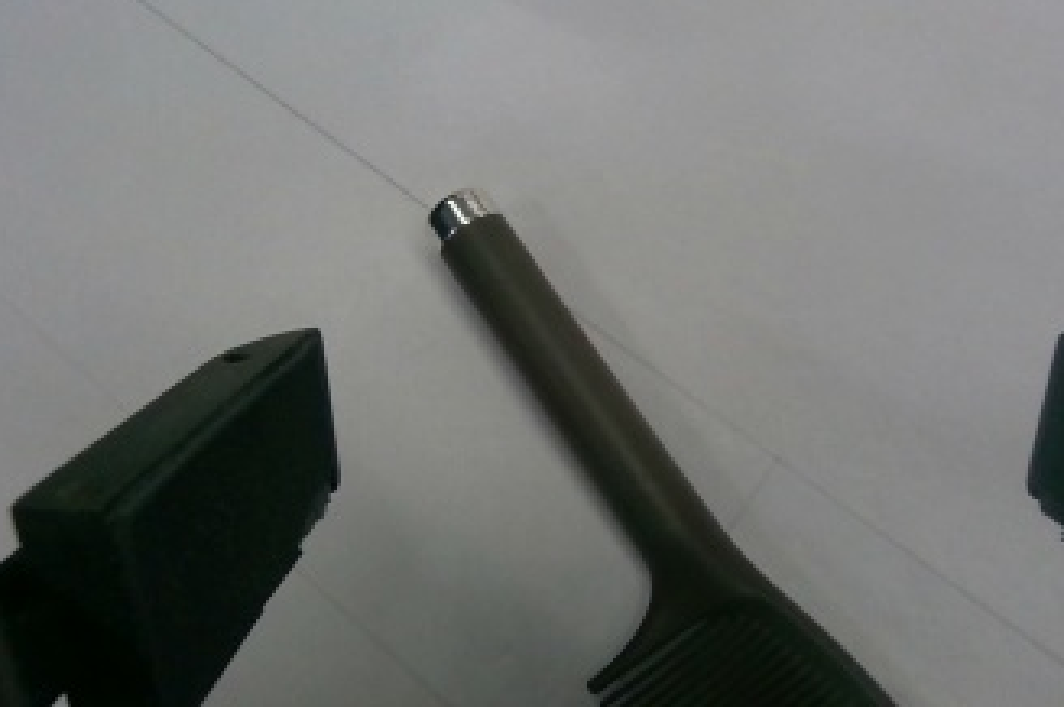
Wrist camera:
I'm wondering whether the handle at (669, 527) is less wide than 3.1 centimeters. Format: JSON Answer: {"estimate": true}
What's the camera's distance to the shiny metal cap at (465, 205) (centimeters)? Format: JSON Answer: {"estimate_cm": 17.8}
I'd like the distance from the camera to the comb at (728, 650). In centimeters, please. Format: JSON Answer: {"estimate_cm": 15.2}
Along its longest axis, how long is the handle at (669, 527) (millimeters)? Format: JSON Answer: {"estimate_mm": 105}
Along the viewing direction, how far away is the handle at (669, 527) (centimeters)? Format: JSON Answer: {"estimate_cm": 15.7}
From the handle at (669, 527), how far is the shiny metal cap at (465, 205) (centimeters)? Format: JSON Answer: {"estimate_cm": 9.2}
